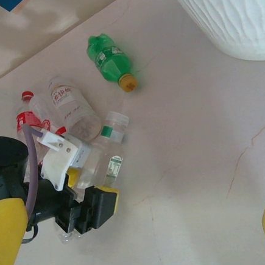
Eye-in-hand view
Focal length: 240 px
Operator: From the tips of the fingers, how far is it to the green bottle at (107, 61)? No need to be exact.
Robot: 16 inches
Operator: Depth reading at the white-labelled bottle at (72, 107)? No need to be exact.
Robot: 18 inches
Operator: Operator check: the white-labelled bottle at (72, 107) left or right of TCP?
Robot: left
